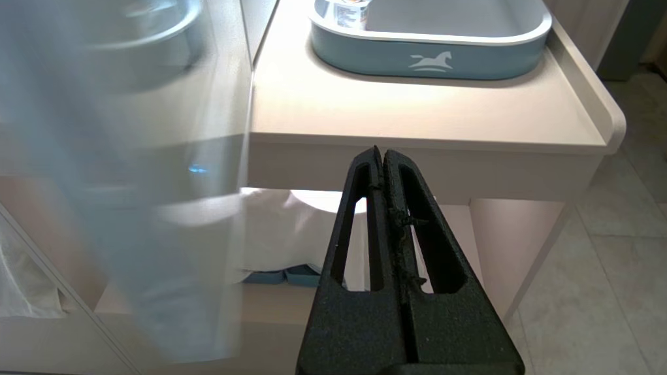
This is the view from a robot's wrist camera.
Check whether the table at <424, 115> lies at a greater depth than the floor at <620, 276>. Answer yes or no. no
Check whether the spot at <549, 366> lies at a greater depth than the spot at <278, 247>. Answer yes or no. yes
Check whether the spot at <532, 172> lies at a greater depth than the spot at <624, 35>. Answer yes or no. no
Check whether the spot at <30, 308> lies at a greater depth than the spot at <556, 358>. Answer yes or no. no
How far from the table at <424, 115> is the spot at <30, 308>? In inches, please. 34.7 in
